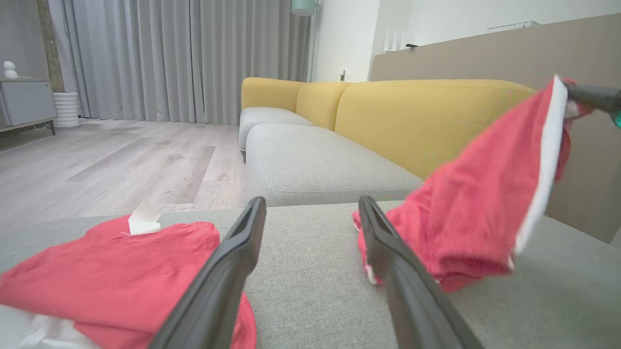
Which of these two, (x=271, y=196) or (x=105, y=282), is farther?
(x=271, y=196)

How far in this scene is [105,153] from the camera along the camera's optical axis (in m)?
1.723

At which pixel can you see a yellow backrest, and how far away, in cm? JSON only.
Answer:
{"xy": [427, 116], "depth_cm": 84.2}

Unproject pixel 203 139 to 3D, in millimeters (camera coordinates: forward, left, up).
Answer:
(2397, 1091, 466)

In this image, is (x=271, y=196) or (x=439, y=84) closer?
(x=271, y=196)

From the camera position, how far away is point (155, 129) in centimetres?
265.1

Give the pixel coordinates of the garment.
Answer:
[475,209]

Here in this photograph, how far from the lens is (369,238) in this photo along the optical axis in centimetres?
8.7

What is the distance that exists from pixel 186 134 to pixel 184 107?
887 mm

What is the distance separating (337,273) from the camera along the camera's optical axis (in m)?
0.270

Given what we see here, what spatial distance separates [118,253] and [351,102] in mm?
1427

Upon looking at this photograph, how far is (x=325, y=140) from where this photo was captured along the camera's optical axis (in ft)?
3.587

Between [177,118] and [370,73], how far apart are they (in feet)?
8.834

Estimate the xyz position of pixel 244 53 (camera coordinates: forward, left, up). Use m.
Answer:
(3.169, 0.894, 1.789)

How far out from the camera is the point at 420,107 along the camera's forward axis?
88.0 centimetres

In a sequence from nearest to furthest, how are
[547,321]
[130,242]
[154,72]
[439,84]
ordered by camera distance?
[130,242]
[547,321]
[439,84]
[154,72]

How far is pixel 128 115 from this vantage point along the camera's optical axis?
9.977 ft

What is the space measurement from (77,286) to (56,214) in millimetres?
1204

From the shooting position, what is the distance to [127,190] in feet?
3.993
